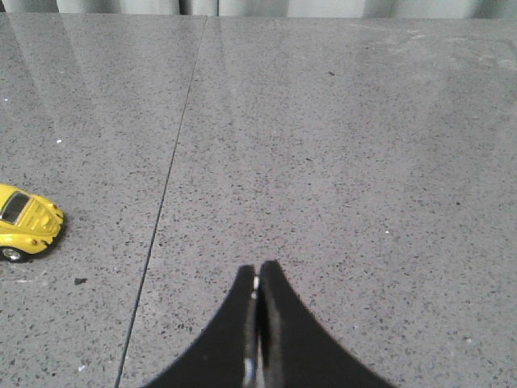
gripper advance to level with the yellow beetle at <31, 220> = 14.5cm
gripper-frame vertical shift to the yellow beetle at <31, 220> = down: 4.6cm
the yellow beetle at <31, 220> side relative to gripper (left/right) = left
